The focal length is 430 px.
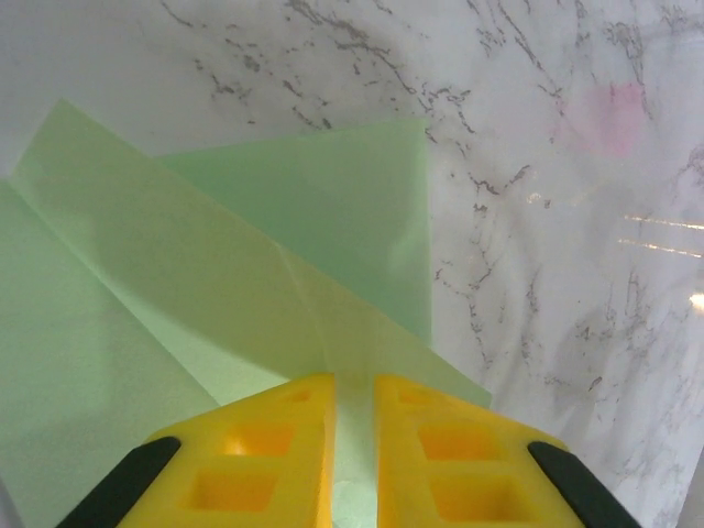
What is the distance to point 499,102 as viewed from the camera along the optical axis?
124 millimetres

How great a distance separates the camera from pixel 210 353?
8.0cm

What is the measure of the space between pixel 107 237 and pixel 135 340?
0.019 meters

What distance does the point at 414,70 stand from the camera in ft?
0.334

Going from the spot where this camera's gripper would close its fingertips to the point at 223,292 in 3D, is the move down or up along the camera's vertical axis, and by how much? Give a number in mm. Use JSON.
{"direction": "up", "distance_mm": 24}

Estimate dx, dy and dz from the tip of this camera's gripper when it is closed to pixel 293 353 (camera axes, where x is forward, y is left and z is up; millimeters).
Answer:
(-11, 12, 12)

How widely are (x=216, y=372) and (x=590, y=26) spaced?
0.522ft

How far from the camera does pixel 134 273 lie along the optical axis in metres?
0.072

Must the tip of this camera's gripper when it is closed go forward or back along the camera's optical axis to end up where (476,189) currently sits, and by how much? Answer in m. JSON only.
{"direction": "forward", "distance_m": 0.032}

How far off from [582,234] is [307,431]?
156 mm

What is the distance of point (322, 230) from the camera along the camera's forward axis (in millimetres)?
94

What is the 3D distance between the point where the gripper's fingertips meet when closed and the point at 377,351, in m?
0.011

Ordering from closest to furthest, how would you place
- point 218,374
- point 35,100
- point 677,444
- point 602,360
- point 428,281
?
1. point 35,100
2. point 218,374
3. point 428,281
4. point 602,360
5. point 677,444

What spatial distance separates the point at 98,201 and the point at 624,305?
0.247 meters

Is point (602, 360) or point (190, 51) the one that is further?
point (602, 360)

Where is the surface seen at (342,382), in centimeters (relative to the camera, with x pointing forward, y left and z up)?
(9.3, 0.2, -2.6)

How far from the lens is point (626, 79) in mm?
169

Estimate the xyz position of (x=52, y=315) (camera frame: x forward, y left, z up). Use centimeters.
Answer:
(6.7, 4.7, -0.8)

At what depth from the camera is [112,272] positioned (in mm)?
71

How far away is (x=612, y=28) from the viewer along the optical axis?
0.153 meters

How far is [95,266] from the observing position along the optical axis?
0.226ft

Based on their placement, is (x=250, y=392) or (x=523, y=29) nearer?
(x=250, y=392)

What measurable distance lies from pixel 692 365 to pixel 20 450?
46.2 cm

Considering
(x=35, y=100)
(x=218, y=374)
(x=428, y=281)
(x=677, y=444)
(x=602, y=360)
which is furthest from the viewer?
(x=677, y=444)

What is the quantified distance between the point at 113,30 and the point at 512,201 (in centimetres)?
11.7

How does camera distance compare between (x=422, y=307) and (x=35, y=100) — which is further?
(x=422, y=307)

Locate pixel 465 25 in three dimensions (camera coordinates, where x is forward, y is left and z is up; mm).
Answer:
(109, -29, 60)
